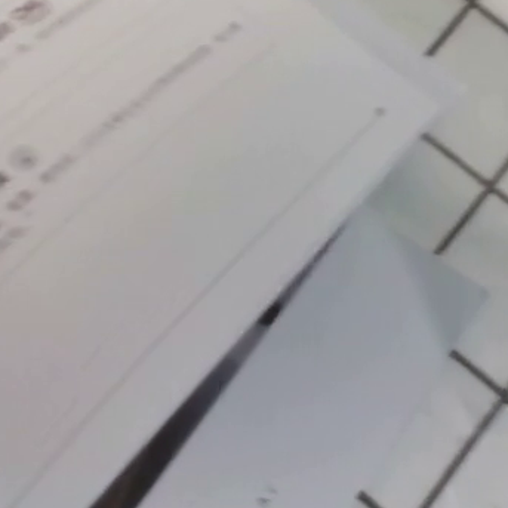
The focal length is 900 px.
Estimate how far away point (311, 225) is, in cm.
26.5
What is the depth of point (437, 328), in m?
0.282
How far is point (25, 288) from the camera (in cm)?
24.5
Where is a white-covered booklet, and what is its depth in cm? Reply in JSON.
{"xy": [333, 413], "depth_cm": 26.9}
